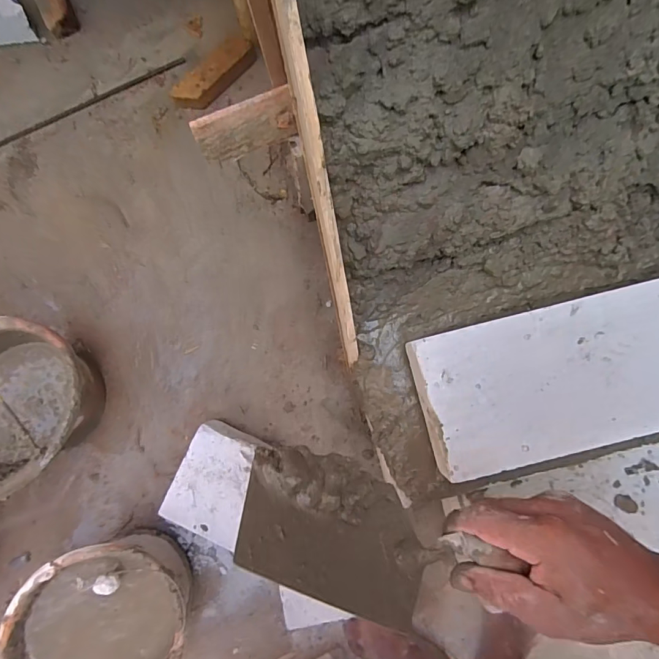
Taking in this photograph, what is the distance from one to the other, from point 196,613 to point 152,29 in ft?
4.343

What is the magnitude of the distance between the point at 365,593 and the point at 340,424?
609 mm

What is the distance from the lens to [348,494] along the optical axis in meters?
0.335

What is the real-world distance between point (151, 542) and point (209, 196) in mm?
721

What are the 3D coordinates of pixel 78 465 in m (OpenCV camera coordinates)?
(-0.529, 0.286, 0.909)

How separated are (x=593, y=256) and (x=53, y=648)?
110.4cm

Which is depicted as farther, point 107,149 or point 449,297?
point 107,149

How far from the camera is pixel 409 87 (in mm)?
479

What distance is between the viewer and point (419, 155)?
1.727 ft

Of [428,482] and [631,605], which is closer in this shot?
[631,605]

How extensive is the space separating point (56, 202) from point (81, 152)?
0.128 m

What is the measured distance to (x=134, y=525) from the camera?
0.901m

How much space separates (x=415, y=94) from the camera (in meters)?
0.483

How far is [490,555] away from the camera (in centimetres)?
30.8

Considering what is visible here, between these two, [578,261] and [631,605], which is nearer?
[631,605]

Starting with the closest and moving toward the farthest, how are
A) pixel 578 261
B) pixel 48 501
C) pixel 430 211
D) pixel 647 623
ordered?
pixel 647 623
pixel 430 211
pixel 578 261
pixel 48 501

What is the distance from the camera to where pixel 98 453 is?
917 mm

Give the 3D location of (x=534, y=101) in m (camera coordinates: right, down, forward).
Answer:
(0.243, -0.270, 0.510)

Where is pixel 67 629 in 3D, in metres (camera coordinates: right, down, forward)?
(-0.454, 0.520, 0.747)

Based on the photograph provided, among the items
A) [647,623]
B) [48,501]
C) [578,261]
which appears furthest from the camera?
[48,501]

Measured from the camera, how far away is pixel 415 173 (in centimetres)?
54.5

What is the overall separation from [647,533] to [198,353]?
87.1 centimetres

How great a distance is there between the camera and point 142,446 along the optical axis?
0.916 m
